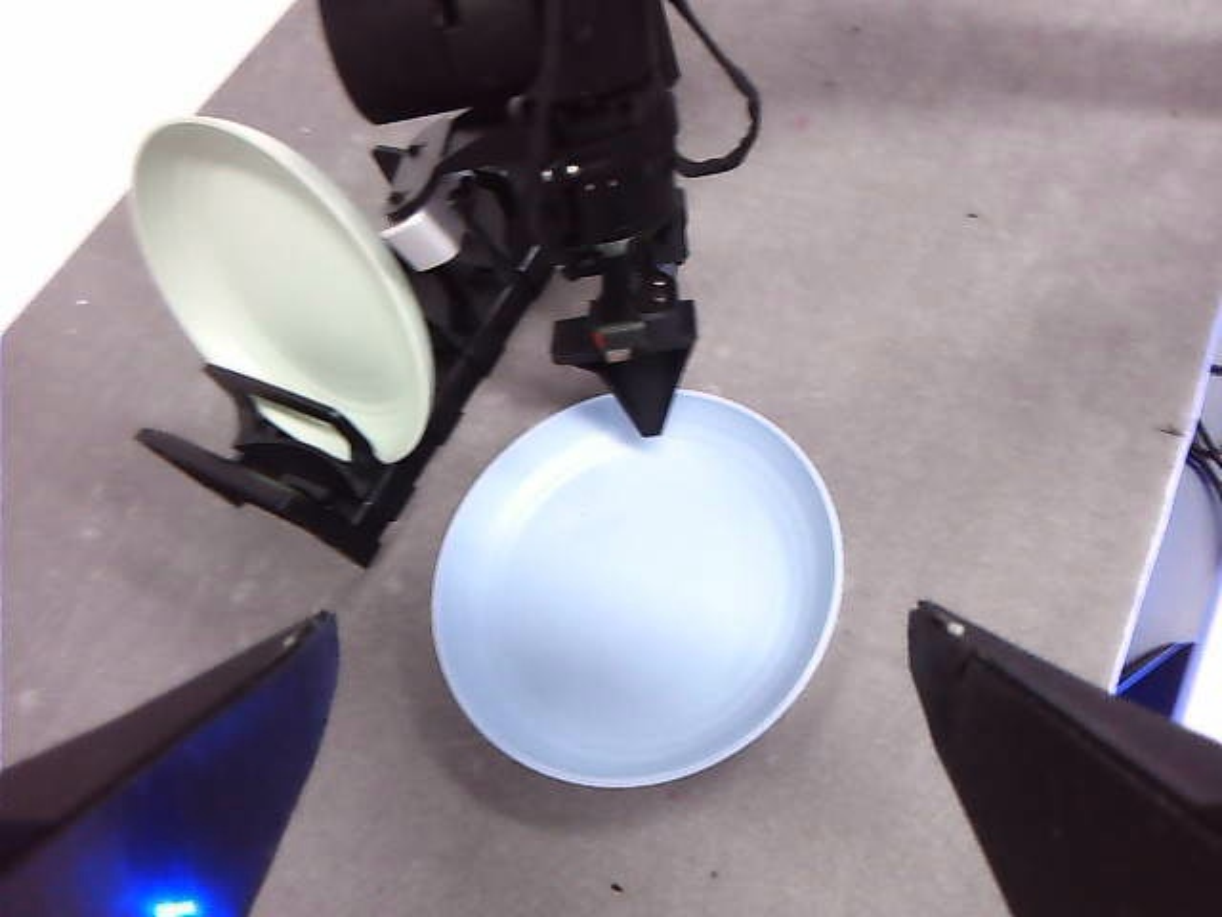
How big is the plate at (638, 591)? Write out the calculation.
True size ≈ 20.0 cm
Opposite edges: (434, 589), (841, 589)
Apparent size = 841 - 434 = 407 px
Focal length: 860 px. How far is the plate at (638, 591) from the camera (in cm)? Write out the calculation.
Distance = focal length · true size / apparent size = 860 · 20.0 / 407 = 42.3 cm
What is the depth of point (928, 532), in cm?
40.7
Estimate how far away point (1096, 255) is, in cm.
45.2
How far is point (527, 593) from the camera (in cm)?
44.7
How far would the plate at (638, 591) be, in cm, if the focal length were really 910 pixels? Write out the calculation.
Distance = focal length · true size / apparent size = 910 · 20.0 / 407 = 44.7 cm
